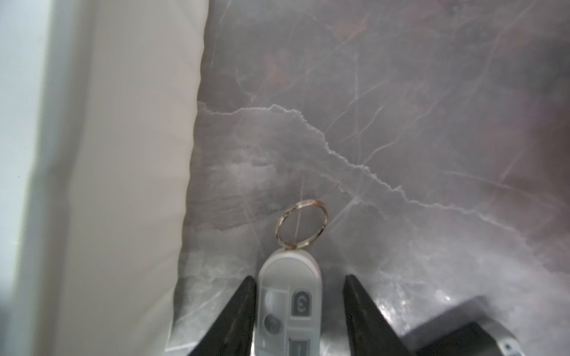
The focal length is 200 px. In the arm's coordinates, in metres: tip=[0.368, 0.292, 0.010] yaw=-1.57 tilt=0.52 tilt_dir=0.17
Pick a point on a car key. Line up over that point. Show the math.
Car key: at (289, 308)
Going straight down, the gripper lands at: (293, 287)
Gap right in the image: about -0.001 m
Gap up in the image: about -0.001 m
Image right, in the arm's axes = (cos(yaw), sin(yaw)) = (cos(-1.57), sin(-1.57)) = (0.001, -1.000)
Image up, in the arm's axes = (-sin(yaw), cos(yaw)) = (1.000, 0.001)
Move = gap right * image right + gap up * image up = -0.001 * (0.001, -1.000) + (-0.001) * (1.000, 0.001) = (-0.001, 0.001) m
Goal = tip + move = (0.368, 0.292) + (-0.001, 0.001) = (0.367, 0.293) m
Distance to move = sqrt((-0.001)^2 + 0.001^2) = 0.001 m
Lined up before moving (within 0.02 m)? 0.001 < 0.02, so yes
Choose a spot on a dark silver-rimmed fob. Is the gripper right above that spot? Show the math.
Dark silver-rimmed fob: at (463, 338)
Going straight down, the gripper lands at: (293, 287)
Gap right in the image: about 0.071 m
Gap up in the image: about -0.014 m
Image right, in the arm's axes = (cos(yaw), sin(yaw)) = (cos(-1.57), sin(-1.57)) = (0.001, -1.000)
Image up, in the arm's axes = (-sin(yaw), cos(yaw)) = (1.000, 0.001)
Move = gap right * image right + gap up * image up = 0.071 * (0.001, -1.000) + (-0.014) * (1.000, 0.001) = (-0.014, -0.071) m
Goal = tip + move = (0.368, 0.292) + (-0.014, -0.071) = (0.354, 0.221) m
Distance to move = sqrt((-0.014)^2 + (-0.071)^2) = 0.072 m
Lined up (within 0.02 m)? 0.072 >= 0.02, so no
